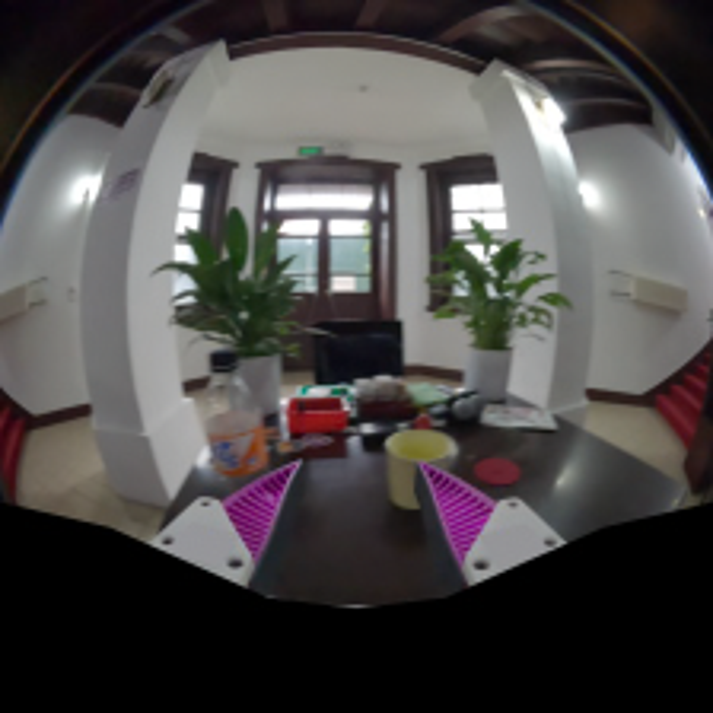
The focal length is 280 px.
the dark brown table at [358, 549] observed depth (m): 0.28
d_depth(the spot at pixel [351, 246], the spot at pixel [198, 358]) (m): 0.57
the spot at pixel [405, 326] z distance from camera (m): 3.77
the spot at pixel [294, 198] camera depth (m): 3.58
